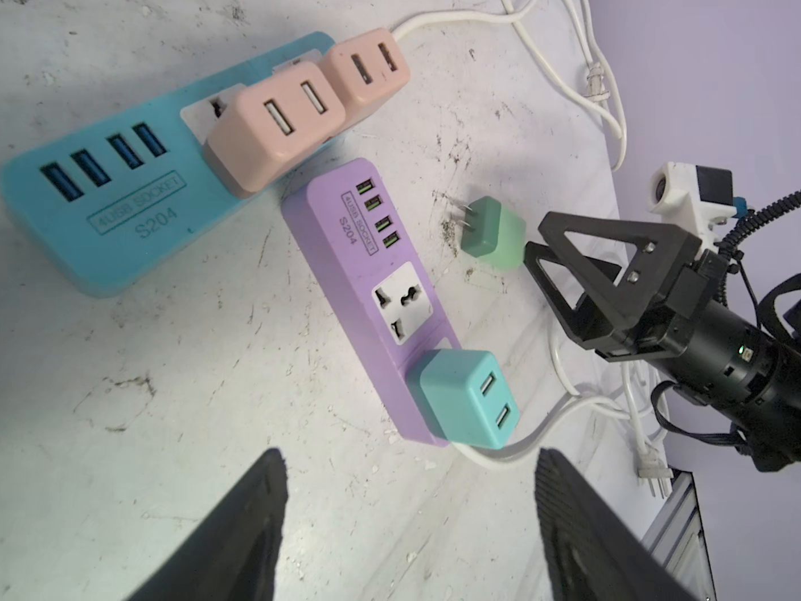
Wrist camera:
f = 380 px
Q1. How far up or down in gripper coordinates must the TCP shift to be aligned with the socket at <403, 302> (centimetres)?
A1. down 3.6 centimetres

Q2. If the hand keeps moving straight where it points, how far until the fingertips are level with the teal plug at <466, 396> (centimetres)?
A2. approximately 7.1 centimetres

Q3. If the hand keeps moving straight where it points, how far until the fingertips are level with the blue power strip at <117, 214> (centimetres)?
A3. approximately 7.0 centimetres

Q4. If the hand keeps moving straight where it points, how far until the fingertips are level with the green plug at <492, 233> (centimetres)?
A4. approximately 20.6 centimetres

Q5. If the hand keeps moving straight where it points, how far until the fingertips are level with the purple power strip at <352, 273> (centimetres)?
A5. approximately 11.3 centimetres

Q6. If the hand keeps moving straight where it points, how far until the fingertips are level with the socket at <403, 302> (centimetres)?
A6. approximately 12.6 centimetres

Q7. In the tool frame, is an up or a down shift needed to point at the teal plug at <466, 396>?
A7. down

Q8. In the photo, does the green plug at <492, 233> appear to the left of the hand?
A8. nope

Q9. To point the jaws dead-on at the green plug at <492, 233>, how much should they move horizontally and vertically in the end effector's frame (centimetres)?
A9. right 6.0 centimetres, down 3.0 centimetres

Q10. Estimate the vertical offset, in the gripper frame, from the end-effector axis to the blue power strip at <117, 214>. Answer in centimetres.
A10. up 3.8 centimetres

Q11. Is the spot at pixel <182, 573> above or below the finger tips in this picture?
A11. below

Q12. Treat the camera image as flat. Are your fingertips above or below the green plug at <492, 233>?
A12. below

